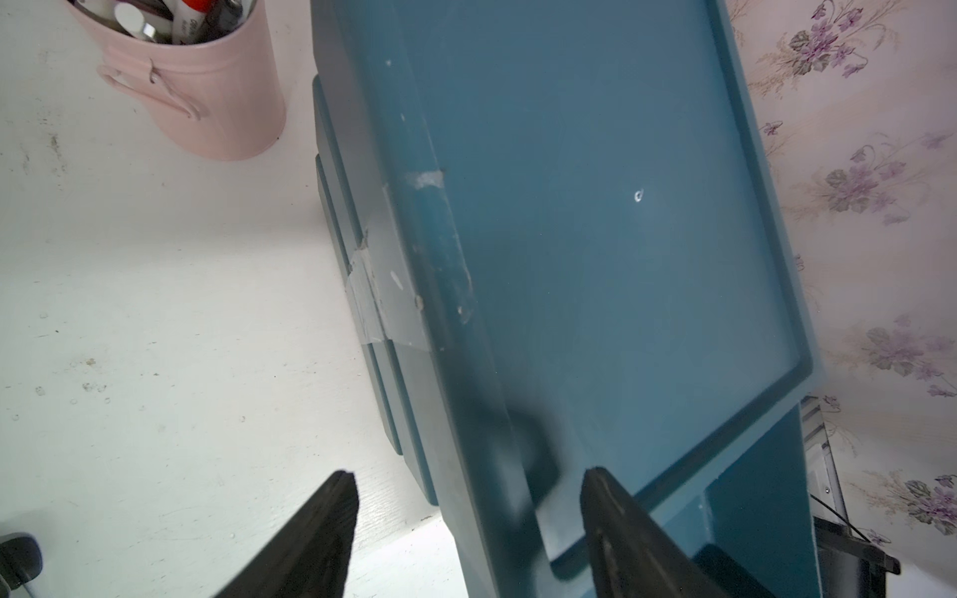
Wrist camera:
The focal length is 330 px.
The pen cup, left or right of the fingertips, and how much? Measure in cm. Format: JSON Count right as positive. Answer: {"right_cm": -15.5}
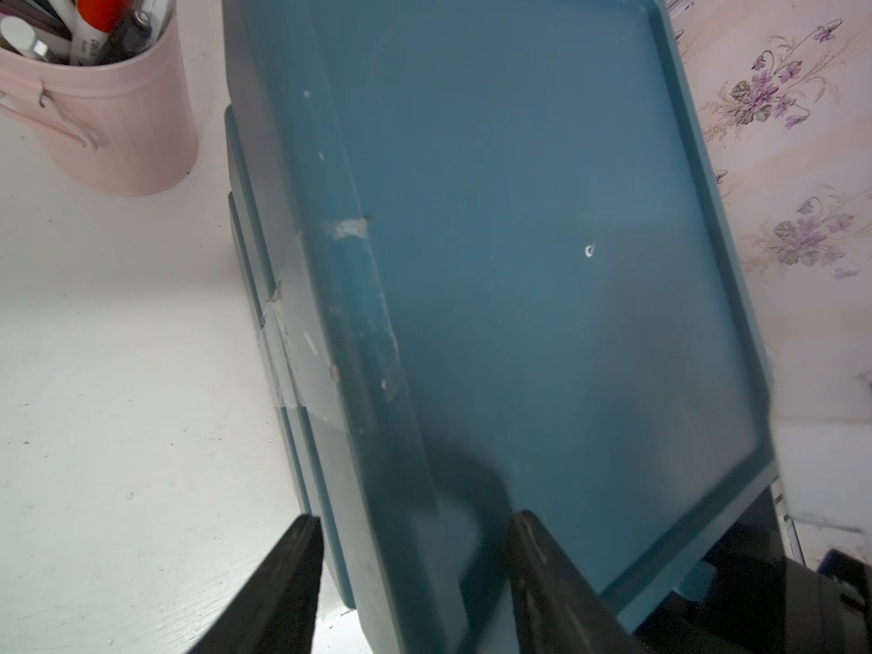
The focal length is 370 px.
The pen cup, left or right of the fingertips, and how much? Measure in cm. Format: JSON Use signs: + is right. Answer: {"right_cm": -16.0}
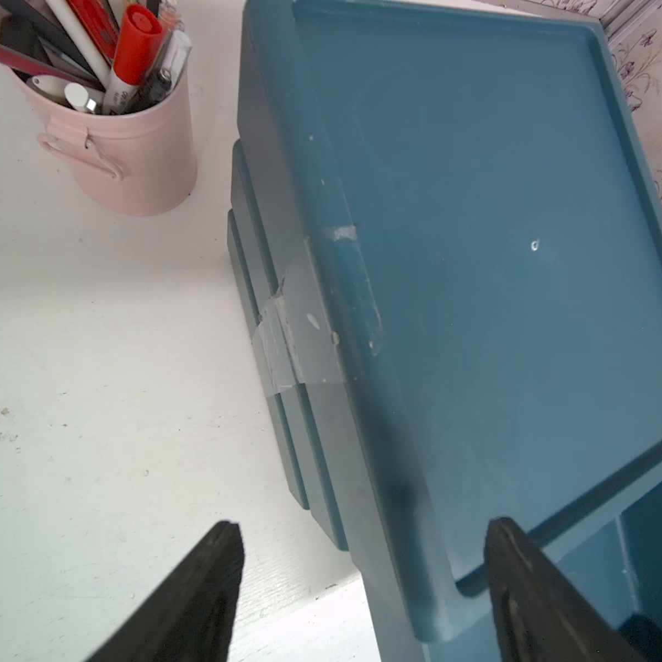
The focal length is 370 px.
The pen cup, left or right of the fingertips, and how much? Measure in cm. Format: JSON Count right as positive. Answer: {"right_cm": -15.1}
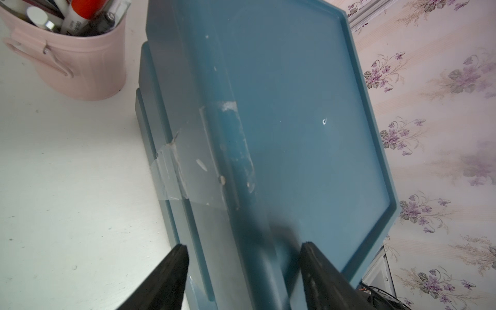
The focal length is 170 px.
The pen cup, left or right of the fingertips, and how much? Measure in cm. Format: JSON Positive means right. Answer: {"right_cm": -16.1}
